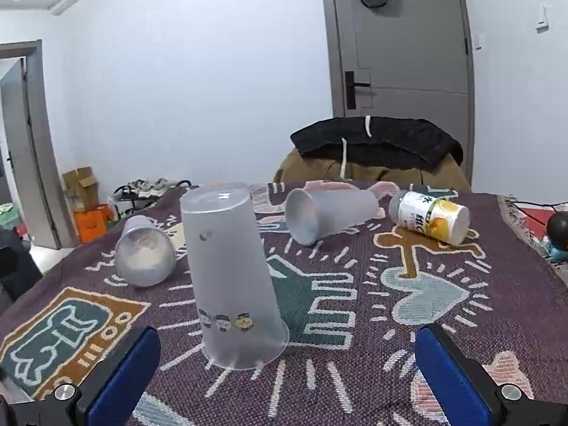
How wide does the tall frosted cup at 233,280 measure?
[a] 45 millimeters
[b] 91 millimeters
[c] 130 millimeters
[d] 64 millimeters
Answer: d
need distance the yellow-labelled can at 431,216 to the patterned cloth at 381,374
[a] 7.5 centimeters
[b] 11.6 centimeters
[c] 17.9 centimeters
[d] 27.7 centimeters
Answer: d
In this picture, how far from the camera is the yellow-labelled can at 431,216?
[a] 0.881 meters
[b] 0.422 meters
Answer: b
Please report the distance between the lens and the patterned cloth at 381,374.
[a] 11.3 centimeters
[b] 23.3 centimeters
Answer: b
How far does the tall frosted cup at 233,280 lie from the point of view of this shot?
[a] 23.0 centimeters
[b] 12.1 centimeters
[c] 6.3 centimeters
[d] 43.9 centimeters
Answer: a
